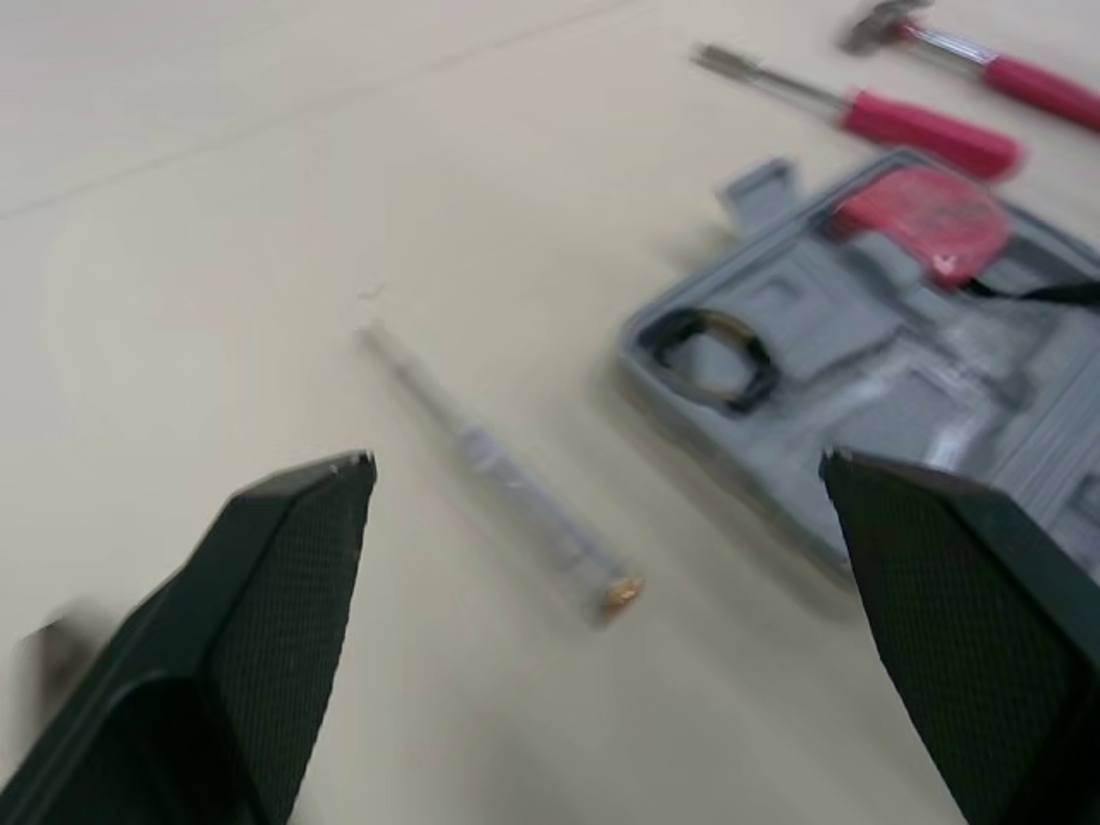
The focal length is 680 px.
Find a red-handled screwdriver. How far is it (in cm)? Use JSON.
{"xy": [980, 150], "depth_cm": 32.2}
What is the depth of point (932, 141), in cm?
33.1
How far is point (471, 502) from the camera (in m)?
0.203
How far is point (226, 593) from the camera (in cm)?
6.1
